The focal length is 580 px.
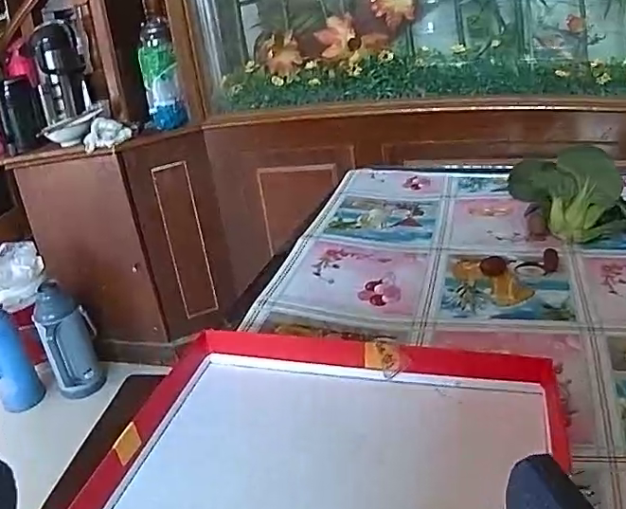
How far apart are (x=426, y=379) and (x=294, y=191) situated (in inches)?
48.91

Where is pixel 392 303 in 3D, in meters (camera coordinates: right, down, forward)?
(0.073, 0.044, 0.526)

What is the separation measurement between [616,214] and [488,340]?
253mm

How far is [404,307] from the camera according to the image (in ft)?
1.693

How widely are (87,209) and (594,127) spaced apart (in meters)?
1.405

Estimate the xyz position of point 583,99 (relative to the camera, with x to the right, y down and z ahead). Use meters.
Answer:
(0.694, -0.401, 1.339)

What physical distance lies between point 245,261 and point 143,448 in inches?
55.89

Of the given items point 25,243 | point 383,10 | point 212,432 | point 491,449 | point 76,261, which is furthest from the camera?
point 25,243

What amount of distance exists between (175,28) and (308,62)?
1.235ft

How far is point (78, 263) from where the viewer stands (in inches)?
67.55

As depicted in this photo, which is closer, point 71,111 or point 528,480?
point 528,480

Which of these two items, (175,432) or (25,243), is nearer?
(175,432)

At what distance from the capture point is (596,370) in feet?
1.312

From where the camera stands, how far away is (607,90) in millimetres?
1333

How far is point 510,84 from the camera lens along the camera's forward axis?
141.4cm

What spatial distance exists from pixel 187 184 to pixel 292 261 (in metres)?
1.099

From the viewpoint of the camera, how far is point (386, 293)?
54.2 cm

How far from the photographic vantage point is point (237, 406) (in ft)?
1.293

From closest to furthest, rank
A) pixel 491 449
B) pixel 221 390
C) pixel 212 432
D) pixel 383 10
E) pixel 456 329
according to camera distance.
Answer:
pixel 491 449, pixel 212 432, pixel 221 390, pixel 456 329, pixel 383 10

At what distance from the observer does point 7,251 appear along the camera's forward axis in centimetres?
185.9

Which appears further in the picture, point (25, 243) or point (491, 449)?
point (25, 243)

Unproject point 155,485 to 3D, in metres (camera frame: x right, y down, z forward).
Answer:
(-0.095, 0.141, 0.327)

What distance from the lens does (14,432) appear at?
1552mm
